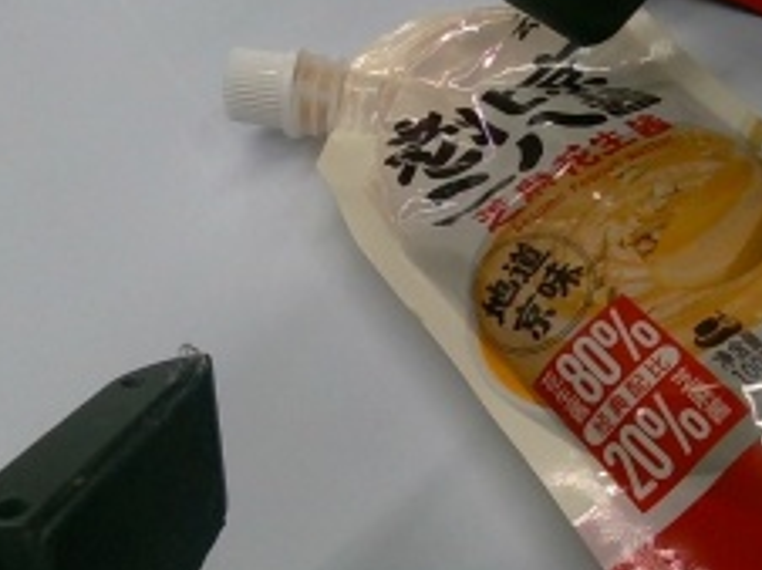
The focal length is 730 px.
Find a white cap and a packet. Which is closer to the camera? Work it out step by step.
White cap: at (257, 89), depth ≈ 16.8 cm
Packet: at (659, 288), depth ≈ 12.5 cm
Comparison: 12.5 < 16.8
Closer: packet
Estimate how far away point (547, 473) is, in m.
0.122
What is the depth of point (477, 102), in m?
0.175
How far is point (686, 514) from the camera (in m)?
0.113
